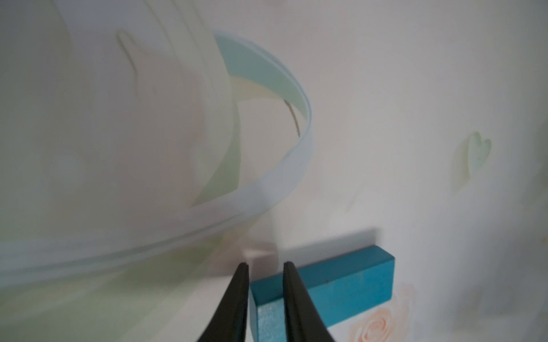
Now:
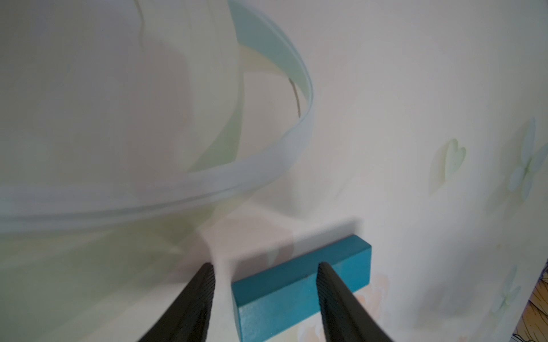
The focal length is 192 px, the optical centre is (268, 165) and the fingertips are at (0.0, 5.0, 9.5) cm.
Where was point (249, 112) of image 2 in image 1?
[246, 139]
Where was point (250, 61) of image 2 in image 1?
[242, 91]
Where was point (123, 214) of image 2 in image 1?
[137, 253]
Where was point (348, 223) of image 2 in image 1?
[367, 230]
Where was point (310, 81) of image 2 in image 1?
[306, 99]
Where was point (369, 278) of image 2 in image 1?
[393, 288]
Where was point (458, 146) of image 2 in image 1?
[481, 139]
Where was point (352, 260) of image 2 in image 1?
[372, 272]
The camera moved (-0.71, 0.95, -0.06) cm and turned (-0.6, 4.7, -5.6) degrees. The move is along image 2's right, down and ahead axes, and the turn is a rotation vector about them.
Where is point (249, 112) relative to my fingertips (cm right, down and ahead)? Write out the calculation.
In image 1: (246, 139)
Lens distortion: small
Without the rotation = (246, 139) rotated by (0.6, -4.7, 5.6) degrees = (233, 134)
Disparity in y = 134 - 112 = 22 px
Pixels from centre = 134 - 165 = -31 px
Depth = (focal length * move down - pixels from centre * move ahead) / disparity = (192 * 0.95 - (-31) * (-0.06)) / 22 = (182.4 - 1.86) / 22 = 180.54 / 22 = 8.2 cm
Right of the camera: about -0.8 cm
Down from the camera: about -2.1 cm
Offset = (right, down, depth) - fingertips = (-0.8, -2.1, 8.2) - (0.0, 5.0, 9.5) = (-0.8, -7.1, -1.3) cm
Would closing now pinch that exact spot? no
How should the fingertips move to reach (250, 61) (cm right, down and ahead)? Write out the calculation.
In image 1: (242, 91)
Lens distortion: small, but non-square pixels can throw off triangulation
Estimated depth: about 8.5 cm
Right of the camera: about -0.8 cm
Down from the camera: about -4.3 cm
Offset = (right, down, depth) - fingertips = (-0.8, -4.3, 8.5) - (0.0, 5.0, 9.5) = (-0.8, -9.3, -1.0) cm
Would closing now pinch that exact spot? no
